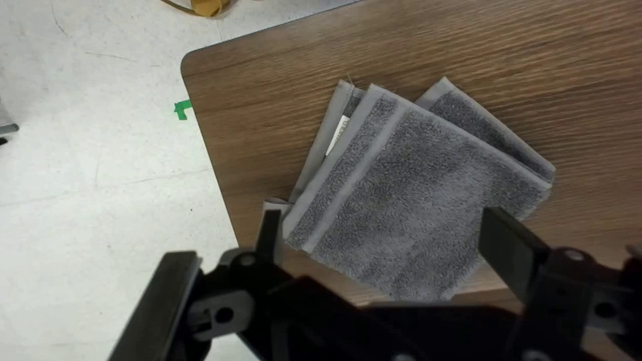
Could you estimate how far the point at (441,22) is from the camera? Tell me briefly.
30.2 cm or so.
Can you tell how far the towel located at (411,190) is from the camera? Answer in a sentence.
It's 32.7 cm away.
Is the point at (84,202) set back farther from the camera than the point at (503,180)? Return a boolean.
true
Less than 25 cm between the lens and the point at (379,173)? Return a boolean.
false
